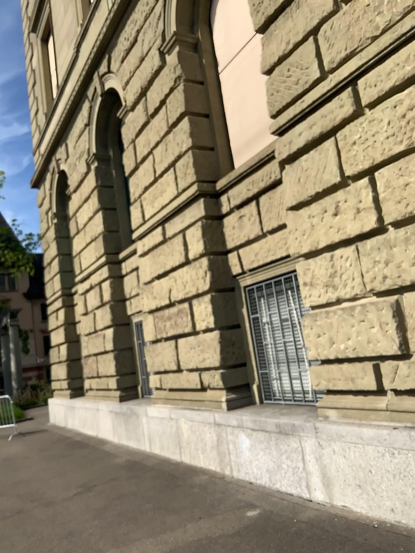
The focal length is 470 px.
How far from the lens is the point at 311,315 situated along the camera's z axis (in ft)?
14.7

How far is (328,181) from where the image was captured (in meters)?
4.23

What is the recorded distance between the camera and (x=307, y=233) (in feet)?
14.7

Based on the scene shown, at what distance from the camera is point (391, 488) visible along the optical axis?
137 inches

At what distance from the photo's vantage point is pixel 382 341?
374 centimetres

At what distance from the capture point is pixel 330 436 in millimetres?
4160

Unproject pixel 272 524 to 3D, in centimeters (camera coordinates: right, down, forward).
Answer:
(55, 214, 393)

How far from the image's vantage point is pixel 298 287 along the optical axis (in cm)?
464

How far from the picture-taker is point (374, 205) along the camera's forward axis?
149 inches

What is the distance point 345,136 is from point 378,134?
1.18 feet

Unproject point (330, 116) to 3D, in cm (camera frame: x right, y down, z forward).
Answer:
(112, -139, 422)

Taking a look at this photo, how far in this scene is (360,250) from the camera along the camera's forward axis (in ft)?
13.0

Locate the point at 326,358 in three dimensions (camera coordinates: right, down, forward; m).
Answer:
(1.10, 0.81, 4.27)

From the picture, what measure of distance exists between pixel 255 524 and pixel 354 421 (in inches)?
48.2
